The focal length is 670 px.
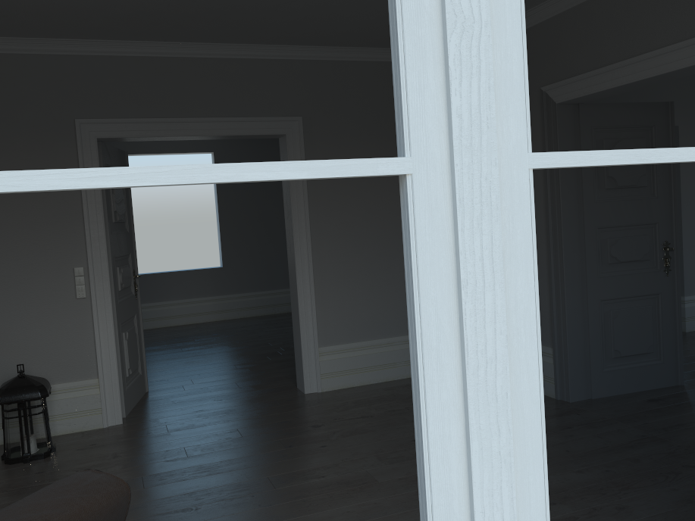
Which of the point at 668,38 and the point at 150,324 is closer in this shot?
the point at 668,38

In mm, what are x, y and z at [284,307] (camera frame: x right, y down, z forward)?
(-942, 699, 10104)

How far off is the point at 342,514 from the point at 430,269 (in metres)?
2.75

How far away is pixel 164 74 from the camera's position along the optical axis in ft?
16.2

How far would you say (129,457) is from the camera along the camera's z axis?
4193mm

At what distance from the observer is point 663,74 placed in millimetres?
3673

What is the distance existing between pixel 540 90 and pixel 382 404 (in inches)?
99.4

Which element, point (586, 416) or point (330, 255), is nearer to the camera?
point (586, 416)

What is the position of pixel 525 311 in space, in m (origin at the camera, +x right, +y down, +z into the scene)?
(0.20, 0.06, 0.75)

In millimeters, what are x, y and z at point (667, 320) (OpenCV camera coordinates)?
(2327, 438, 4843)

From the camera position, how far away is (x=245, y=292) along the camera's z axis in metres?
9.94

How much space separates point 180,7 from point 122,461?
2.80 metres

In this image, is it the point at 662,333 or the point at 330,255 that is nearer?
the point at 662,333

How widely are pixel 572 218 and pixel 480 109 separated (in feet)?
13.6

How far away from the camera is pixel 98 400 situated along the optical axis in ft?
15.9

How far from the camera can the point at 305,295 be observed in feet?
17.6

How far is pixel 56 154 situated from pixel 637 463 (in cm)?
417

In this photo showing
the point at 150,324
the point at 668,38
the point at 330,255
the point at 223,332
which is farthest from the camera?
the point at 150,324

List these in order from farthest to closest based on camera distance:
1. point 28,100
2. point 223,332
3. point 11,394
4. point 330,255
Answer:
point 223,332
point 330,255
point 28,100
point 11,394

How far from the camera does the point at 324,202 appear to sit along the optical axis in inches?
213

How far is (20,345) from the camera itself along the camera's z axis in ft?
15.4

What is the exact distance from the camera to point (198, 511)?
10.9ft

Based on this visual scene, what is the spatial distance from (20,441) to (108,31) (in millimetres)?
2715
